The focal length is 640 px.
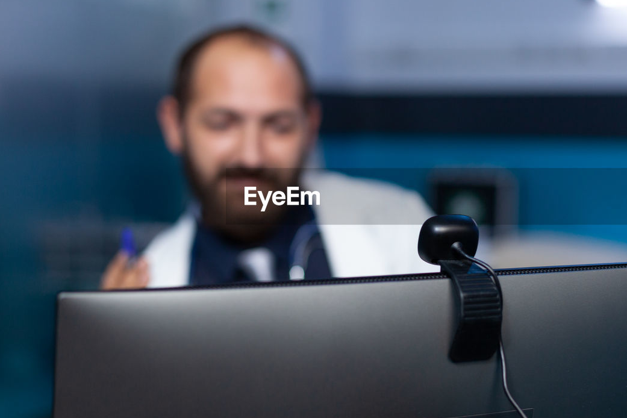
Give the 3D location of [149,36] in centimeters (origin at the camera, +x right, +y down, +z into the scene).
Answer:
(-76, -80, 300)

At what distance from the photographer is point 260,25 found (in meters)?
3.06

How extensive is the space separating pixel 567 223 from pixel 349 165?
1017 mm

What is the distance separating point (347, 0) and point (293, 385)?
269 centimetres

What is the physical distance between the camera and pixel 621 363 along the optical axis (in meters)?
0.61

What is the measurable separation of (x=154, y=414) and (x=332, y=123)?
254cm

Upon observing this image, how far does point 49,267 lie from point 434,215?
2.26 metres

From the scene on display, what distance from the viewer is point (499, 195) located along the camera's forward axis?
9.01 ft

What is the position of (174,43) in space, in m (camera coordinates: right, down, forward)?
(-0.68, -0.81, 3.14)

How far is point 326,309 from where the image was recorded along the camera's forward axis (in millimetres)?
556

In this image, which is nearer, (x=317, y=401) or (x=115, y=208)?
(x=317, y=401)

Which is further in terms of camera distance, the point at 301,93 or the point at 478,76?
the point at 478,76

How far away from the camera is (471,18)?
2801 mm

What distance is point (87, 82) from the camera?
2639 millimetres

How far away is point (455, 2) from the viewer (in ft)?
9.25

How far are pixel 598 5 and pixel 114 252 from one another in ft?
7.56

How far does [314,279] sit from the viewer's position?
569mm

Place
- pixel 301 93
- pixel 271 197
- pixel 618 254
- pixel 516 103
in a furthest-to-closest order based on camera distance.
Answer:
pixel 516 103 > pixel 618 254 > pixel 301 93 > pixel 271 197

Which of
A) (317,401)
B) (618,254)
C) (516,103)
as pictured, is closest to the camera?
(317,401)

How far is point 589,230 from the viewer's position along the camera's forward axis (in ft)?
8.72

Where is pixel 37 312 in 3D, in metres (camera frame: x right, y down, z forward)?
(-1.07, 0.40, 2.54)

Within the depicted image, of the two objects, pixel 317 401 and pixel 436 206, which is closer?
pixel 317 401

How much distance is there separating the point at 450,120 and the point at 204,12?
131 centimetres
